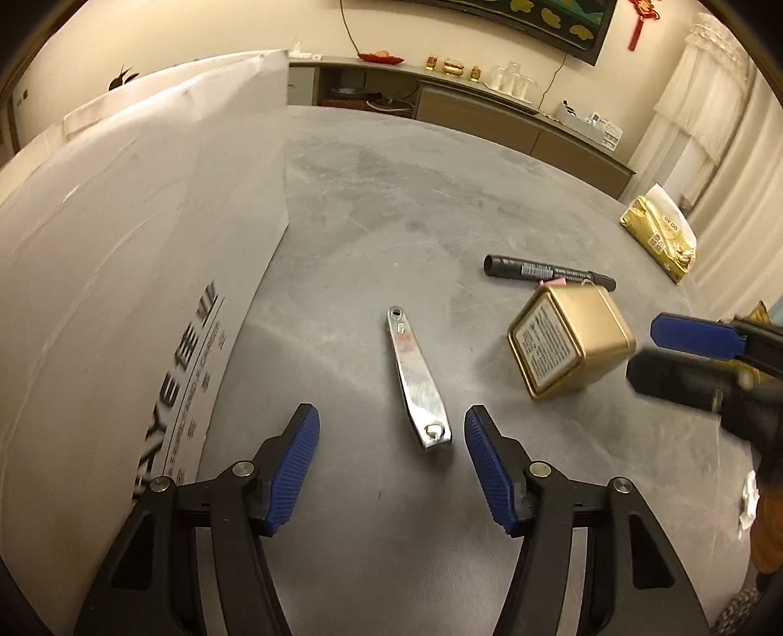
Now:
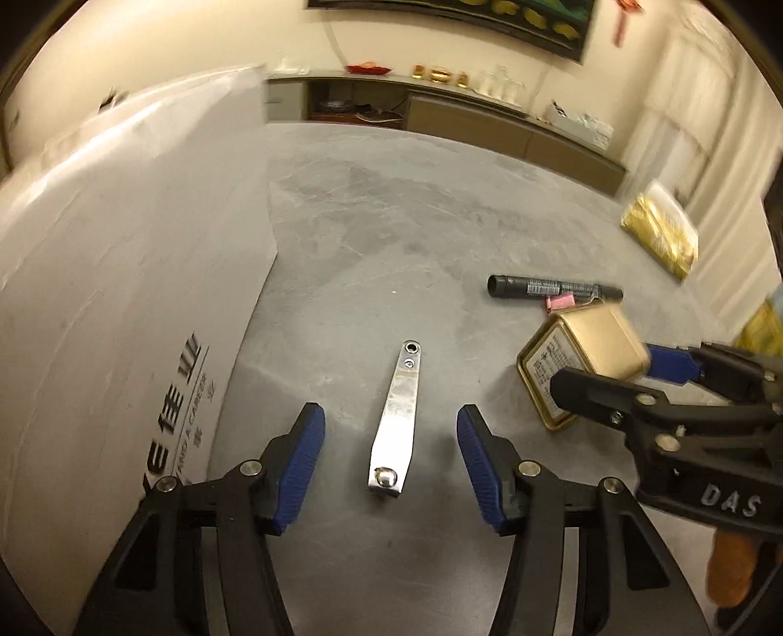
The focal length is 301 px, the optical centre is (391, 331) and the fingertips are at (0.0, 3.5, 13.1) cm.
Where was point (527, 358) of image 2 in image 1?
[516, 329]
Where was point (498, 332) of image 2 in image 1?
[491, 307]
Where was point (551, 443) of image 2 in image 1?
[536, 412]
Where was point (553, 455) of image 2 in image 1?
[539, 426]
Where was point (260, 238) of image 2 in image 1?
[274, 208]
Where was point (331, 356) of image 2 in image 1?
[334, 317]
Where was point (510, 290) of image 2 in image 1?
[505, 270]
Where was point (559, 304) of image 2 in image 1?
[550, 283]
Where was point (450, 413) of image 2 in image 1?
[442, 375]
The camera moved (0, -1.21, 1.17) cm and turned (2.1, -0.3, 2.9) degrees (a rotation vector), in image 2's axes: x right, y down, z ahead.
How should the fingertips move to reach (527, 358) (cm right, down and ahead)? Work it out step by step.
Match in image 1: (516, 329)
Lens distortion: too large to triangulate
Depth by eye ≈ 14.4 cm
Right of the camera ≈ 7.0 cm
Down from the camera ≈ 1.4 cm
Offset = (right, down, depth) - fingertips = (7.0, 1.4, 14.4) - (0.0, 3.5, 13.1) = (7.0, -2.1, 1.3) cm
Would the fingertips close on that exact spot? no
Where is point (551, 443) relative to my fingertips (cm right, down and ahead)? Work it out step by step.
Match in image 1: (536, 412)
Lens distortion: too large to triangulate
Depth by eye ≈ 13.0 cm
Right of the camera ≈ 8.1 cm
Down from the camera ≈ 5.7 cm
Offset = (right, down, depth) - fingertips = (8.1, 5.7, 13.0) - (0.0, 3.5, 13.1) = (8.1, 2.2, -0.1) cm
Would the fingertips close on that exact spot? no
